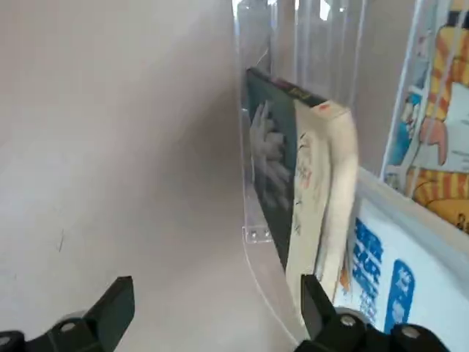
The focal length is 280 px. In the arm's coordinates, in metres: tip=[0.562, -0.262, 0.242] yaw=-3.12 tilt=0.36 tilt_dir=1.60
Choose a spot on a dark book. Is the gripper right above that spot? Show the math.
Dark book: pixel (272, 165)
Spot straight below the gripper: (228, 135)
Gap right in the image ≈ 0.044 m
Gap up in the image ≈ 0.005 m (measured parallel to the ground, though from here the point appears below the landing spot)
Image right, in the arm's axes = (cos(yaw), sin(yaw)) = (cos(-3.12), sin(-3.12)) = (-1.000, -0.022)
Image up, in the arm's axes = (-sin(yaw), cos(yaw)) = (0.022, -1.000)
Move = gap right × image right + gap up × image up = 0.044 × (-1.000, -0.022) + 0.005 × (0.022, -1.000) = (-0.044, -0.006) m
Goal = tip + move = (0.562, -0.262) + (-0.044, -0.006) = (0.518, -0.268) m
Distance to move = √((-0.044)² + (-0.006)²) = 0.044 m
Lined up (within 0.02 m)? 0.044 ≥ 0.02, so no
